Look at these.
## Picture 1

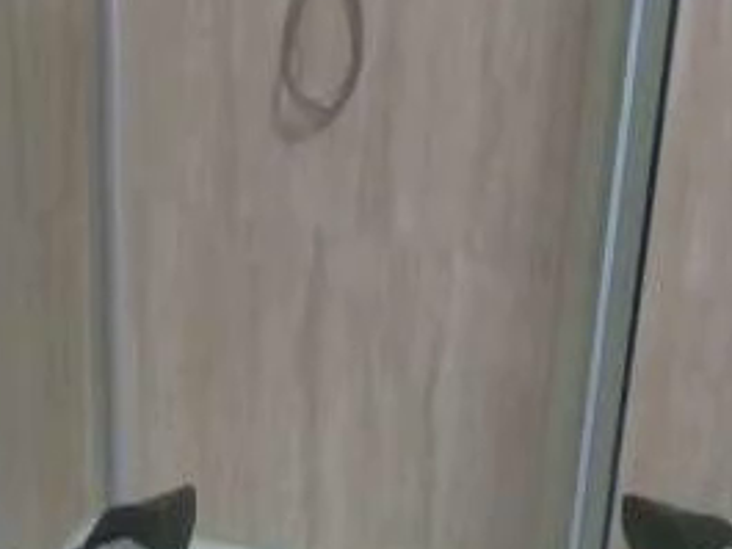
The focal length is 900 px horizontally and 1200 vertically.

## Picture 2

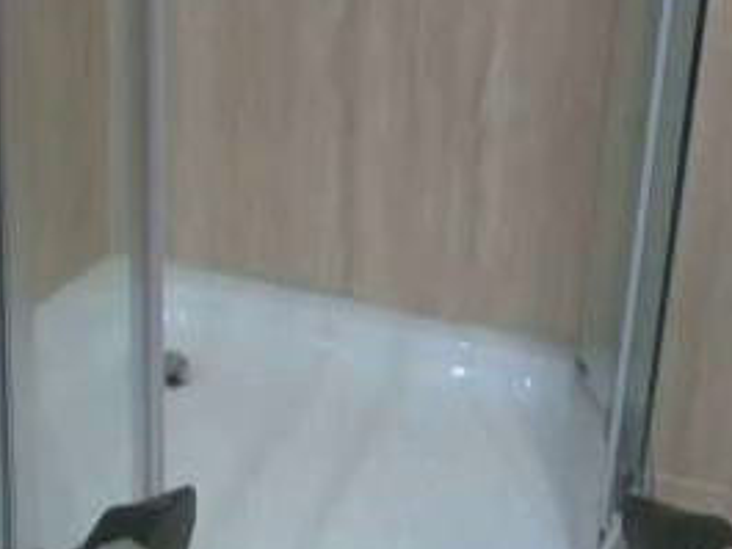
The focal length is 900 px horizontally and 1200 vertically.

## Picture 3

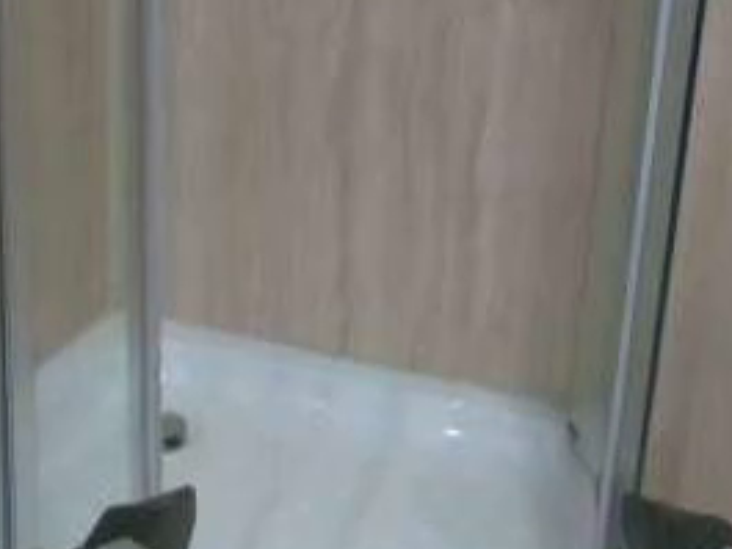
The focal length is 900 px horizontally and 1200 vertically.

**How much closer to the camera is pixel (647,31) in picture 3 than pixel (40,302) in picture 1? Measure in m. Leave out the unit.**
0.54

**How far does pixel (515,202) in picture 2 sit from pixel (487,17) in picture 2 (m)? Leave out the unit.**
0.21

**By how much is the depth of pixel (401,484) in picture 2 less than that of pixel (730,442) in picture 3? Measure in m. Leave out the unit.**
0.23

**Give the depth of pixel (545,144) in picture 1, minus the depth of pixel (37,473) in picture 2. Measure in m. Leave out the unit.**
0.67

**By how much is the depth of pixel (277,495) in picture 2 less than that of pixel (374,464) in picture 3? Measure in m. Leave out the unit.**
0.21

